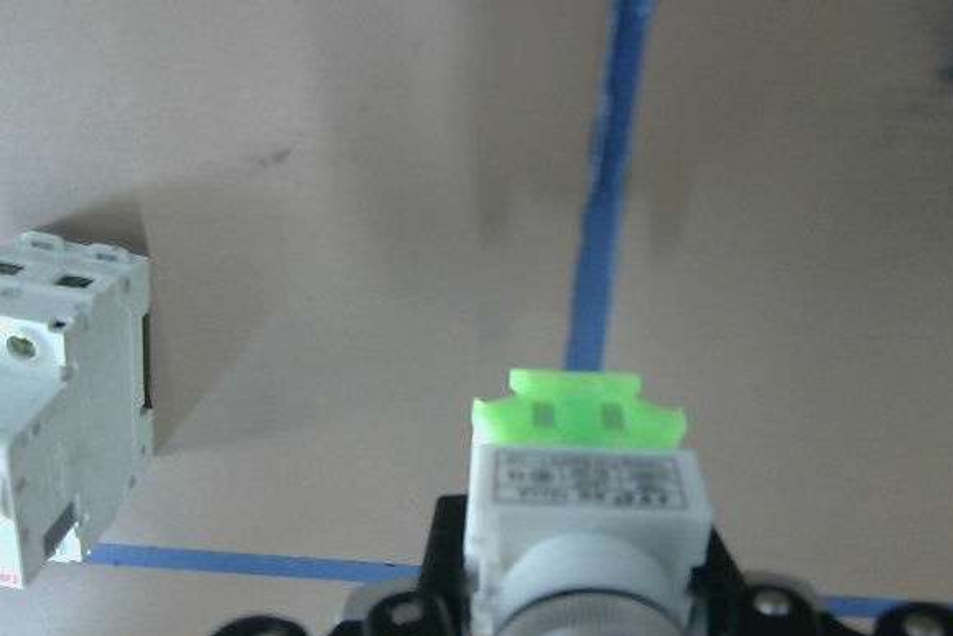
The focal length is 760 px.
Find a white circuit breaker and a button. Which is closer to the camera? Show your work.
White circuit breaker: at (46, 397), depth ≈ 17.4 cm
Button: at (588, 503), depth ≈ 12.1 cm
Compare the depths: 12.1 < 17.4
Closer: button
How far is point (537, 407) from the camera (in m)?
0.143
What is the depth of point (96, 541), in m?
0.210
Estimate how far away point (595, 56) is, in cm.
18.1
